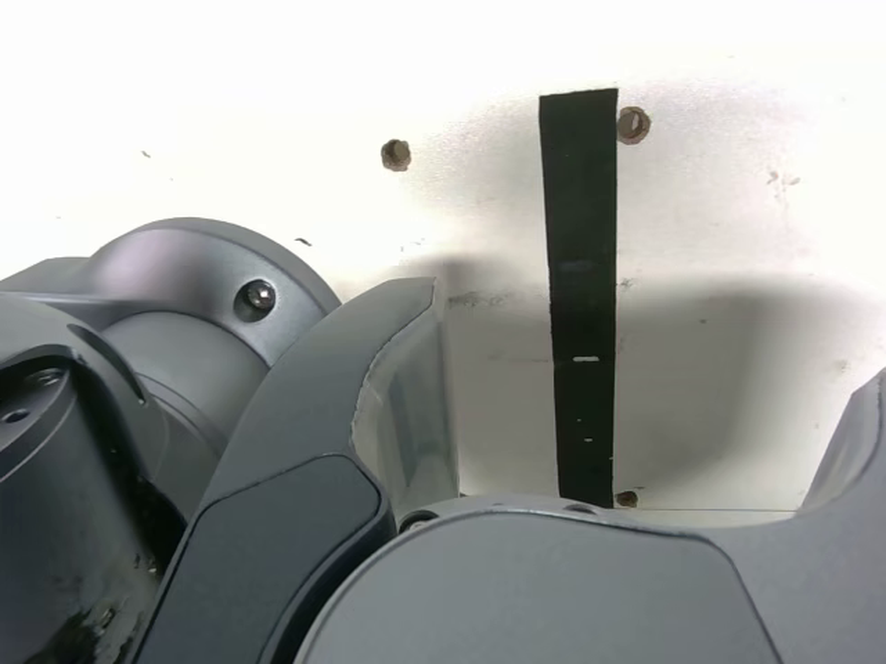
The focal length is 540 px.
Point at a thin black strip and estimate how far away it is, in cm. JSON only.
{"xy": [576, 121], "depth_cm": 14.2}
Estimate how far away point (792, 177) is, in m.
0.14
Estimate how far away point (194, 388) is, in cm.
13.9
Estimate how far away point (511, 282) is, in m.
0.17
